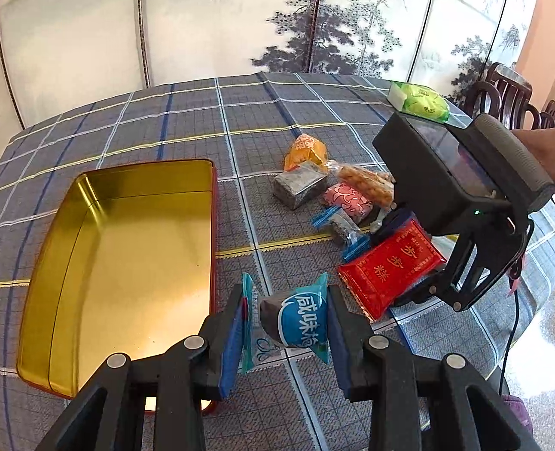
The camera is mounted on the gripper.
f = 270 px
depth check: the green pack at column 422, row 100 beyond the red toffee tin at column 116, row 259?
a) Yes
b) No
a
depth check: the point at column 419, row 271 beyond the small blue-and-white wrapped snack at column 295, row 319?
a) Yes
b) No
a
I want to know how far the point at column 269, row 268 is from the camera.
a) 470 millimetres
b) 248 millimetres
b
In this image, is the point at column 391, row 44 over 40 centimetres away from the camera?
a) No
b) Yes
b
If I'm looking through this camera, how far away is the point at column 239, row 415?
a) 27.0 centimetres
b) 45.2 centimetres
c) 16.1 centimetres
c
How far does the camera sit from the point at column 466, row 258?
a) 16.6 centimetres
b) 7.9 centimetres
a
